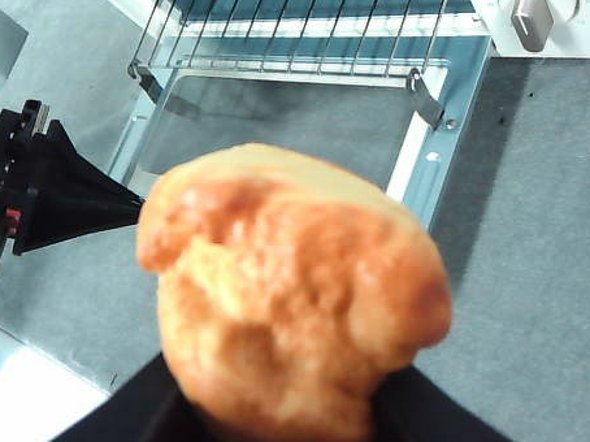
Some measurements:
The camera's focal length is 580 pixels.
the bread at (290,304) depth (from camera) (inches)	3
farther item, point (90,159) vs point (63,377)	point (90,159)
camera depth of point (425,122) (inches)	14
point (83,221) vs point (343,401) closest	point (343,401)
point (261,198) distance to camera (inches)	3
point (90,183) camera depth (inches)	15
